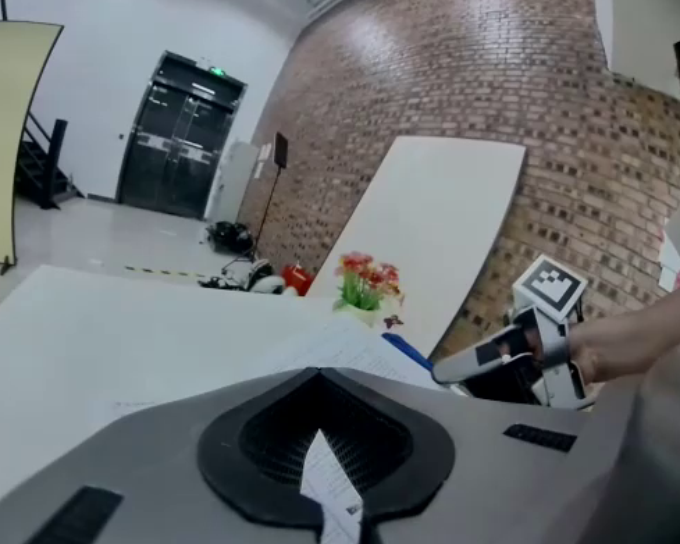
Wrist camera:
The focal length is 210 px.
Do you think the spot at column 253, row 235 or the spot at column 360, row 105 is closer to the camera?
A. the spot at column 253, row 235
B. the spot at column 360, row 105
B. the spot at column 360, row 105
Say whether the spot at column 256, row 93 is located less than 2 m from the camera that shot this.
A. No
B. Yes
A. No
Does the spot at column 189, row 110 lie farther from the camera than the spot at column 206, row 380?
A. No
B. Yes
B. Yes
